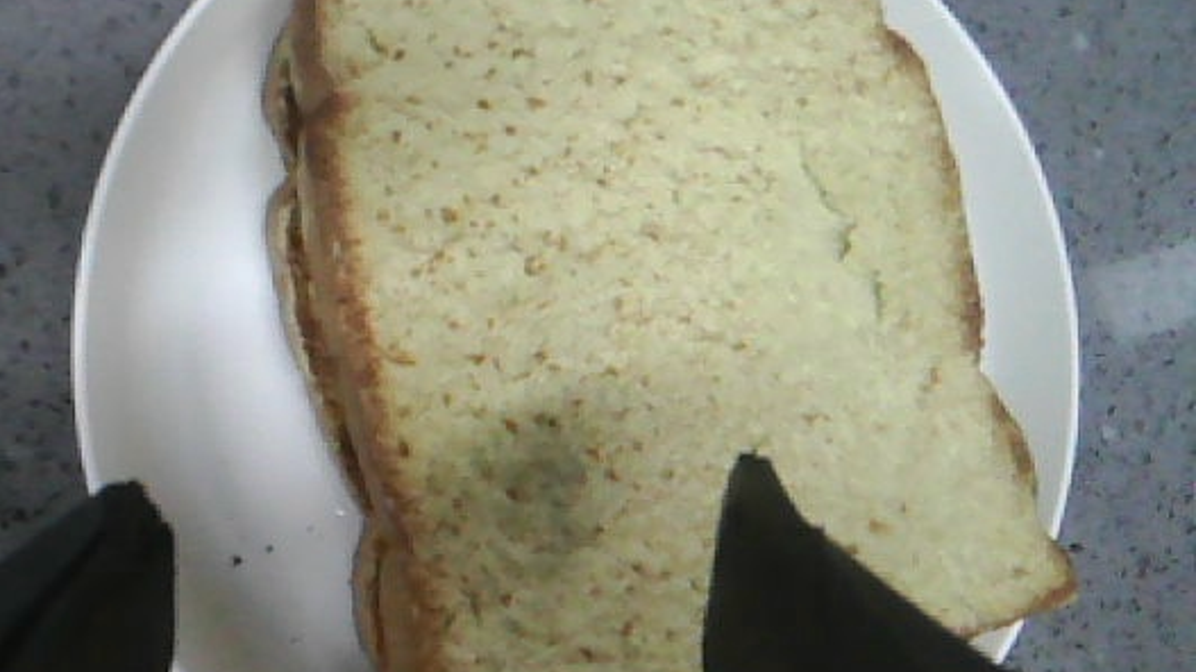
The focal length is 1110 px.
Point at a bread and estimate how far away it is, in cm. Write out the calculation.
Position in the image: (618, 212)
Edges: (322, 395), (961, 212)
Span in the image = sqrt((961 - 322)**2 + (395 - 212)**2) = 665 px
Physical span ~ 11.6 cm
Depth = focal length * physical span / span in the image = 1110 * 11.6 / 665 = 19.4 cm
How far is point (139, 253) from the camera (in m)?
0.184
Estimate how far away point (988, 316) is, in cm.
22.4
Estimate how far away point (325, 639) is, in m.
0.192
